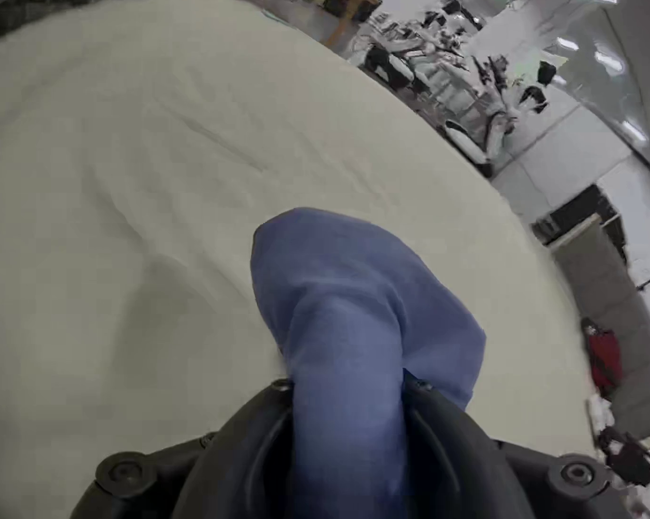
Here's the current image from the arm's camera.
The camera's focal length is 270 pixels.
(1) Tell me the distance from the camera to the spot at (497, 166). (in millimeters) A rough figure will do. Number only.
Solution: 2916
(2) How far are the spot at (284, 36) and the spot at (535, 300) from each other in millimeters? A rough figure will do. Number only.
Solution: 941
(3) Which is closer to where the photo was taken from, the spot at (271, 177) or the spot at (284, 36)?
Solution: spot at (271, 177)
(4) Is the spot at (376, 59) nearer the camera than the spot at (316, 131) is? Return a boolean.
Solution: False
